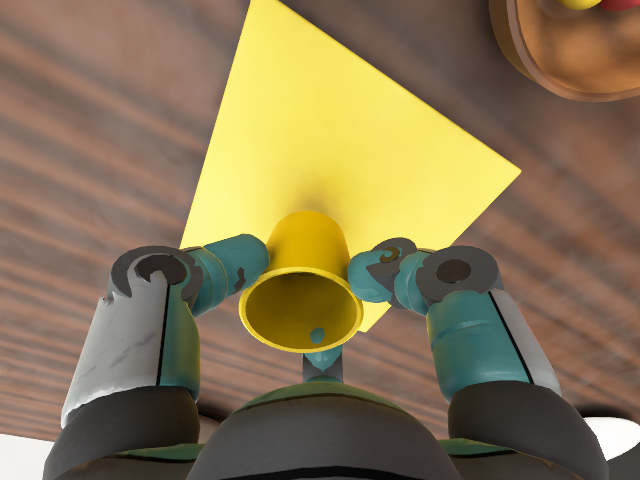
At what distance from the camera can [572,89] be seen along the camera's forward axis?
120mm

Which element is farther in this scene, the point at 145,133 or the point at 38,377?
the point at 38,377

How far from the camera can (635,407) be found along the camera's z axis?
402 mm

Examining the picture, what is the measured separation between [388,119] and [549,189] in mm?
152

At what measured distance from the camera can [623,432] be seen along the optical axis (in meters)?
0.415

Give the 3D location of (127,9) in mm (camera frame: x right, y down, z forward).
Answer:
(-108, -129, 140)

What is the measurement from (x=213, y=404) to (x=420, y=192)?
41.8 centimetres

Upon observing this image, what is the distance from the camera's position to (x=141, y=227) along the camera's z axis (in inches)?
8.46

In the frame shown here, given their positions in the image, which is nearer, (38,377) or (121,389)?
(121,389)

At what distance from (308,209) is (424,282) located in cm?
12.5

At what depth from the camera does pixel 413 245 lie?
3.71 inches

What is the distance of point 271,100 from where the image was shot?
0.496 feet

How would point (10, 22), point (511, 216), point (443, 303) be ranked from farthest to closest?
1. point (511, 216)
2. point (10, 22)
3. point (443, 303)

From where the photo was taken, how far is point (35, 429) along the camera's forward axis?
417mm

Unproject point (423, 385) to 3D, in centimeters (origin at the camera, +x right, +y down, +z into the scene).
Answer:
(14.8, 20.8, 35.8)

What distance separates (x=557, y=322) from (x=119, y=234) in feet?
1.525

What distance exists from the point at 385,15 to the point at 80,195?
0.827 feet

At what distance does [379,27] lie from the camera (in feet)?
0.479

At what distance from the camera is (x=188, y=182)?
194 millimetres

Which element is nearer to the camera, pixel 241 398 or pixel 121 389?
pixel 121 389

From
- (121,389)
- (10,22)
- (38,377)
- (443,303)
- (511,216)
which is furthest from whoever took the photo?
(38,377)

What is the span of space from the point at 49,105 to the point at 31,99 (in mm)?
10

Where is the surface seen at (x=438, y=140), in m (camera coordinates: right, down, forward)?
(0.078, -0.065, 0.165)
